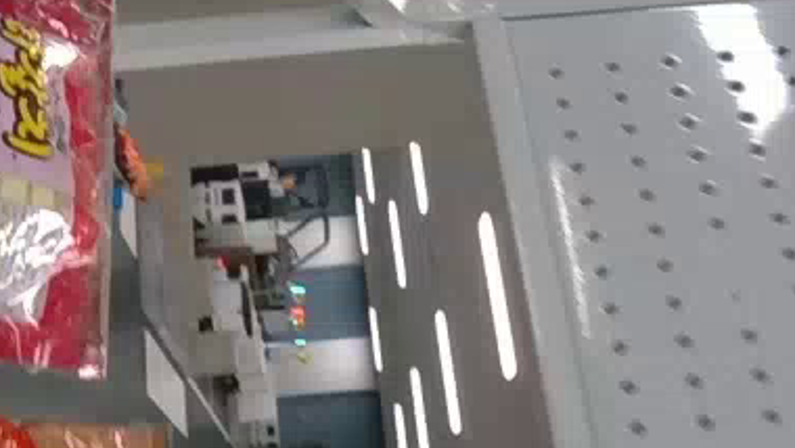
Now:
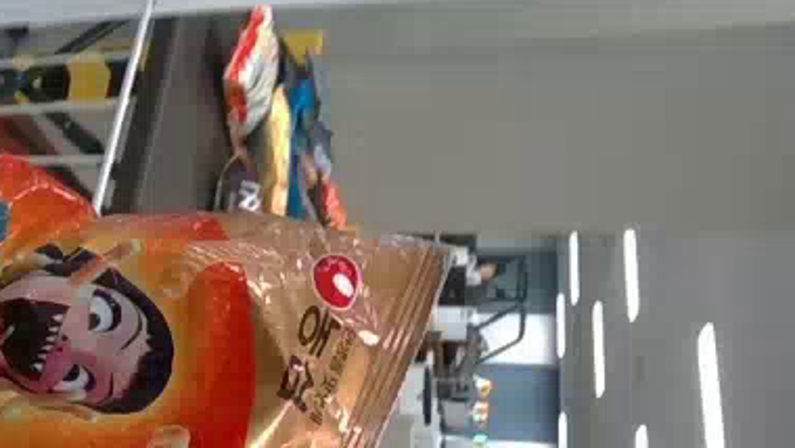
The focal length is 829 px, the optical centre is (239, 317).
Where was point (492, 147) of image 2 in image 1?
[276, 78]
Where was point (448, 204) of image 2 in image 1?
[242, 134]
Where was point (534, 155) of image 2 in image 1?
[315, 83]
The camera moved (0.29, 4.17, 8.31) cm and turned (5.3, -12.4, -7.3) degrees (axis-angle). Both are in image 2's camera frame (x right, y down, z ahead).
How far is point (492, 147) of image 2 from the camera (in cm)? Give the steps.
In image 1: (276, 78)
Lens distortion: small
Without the rotation = (276, 78) rotated by (-5.3, 12.4, 7.3) degrees = (483, 170)
Shift in y = 170 - 147 = 23 px
Pixels from centre = 170 - 317 = -147 px
Depth = (focal length * move down - pixels from centre * move ahead) / shift = (829 * 4.17 - (-147) * 8.31) / 23 = (3456.93 - (-1221.57)) / 23 = 4678.5 / 23 = 203.4 cm
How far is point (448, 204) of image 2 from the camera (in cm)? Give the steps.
In image 1: (242, 134)
Lens distortion: small
Without the rotation = (242, 134) rotated by (-5.3, 12.4, 7.3) degrees = (441, 223)
Shift in y = 223 - 204 = 19 px
Pixels from centre = 223 - 317 = -94 px
Depth = (focal length * move down - pixels from centre * move ahead) / shift = (829 * 4.17 - (-94) * 8.31) / 19 = (3456.93 - (-781.14)) / 19 = 4238.07 / 19 = 223.1 cm
